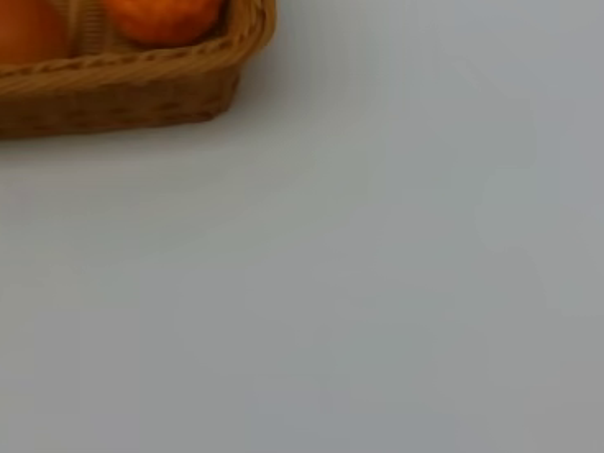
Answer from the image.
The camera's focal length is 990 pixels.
[INFO] hand lateral shift for the orange-tan basket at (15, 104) (cm; count right as positive): -12.5
[INFO] forward reach from the jaw tips to the orange-tan basket (cm): 40.9
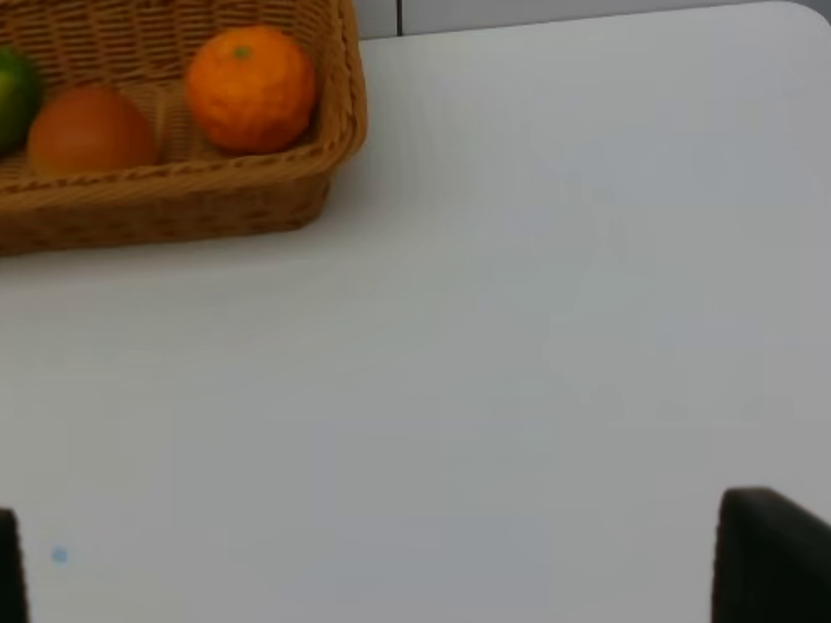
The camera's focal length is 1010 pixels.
[INFO] hand lateral shift for the orange-tan basket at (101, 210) (cm; count right as positive): -12.4
[INFO] forward reach from the jaw tips to the orange-tan basket (cm): 40.7
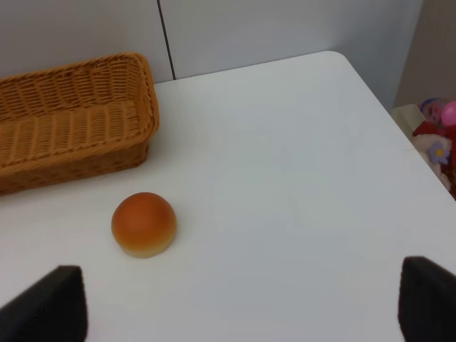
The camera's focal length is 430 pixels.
[INFO] hand lateral shift for the peach (cm; use signs: + is right): -8.8
[INFO] forward reach from the jaw tips to the peach (cm): 28.6
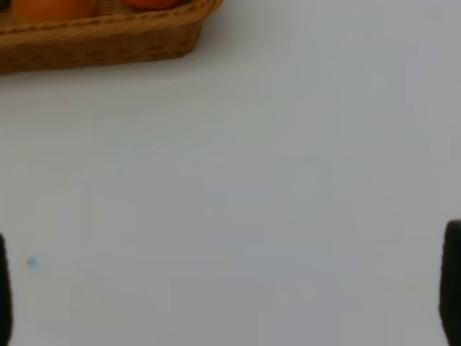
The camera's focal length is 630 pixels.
[INFO] hand lateral shift for the tan basket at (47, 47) (cm; count right as positive): -13.3
[INFO] forward reach from the jaw tips to the tan basket (cm): 40.9
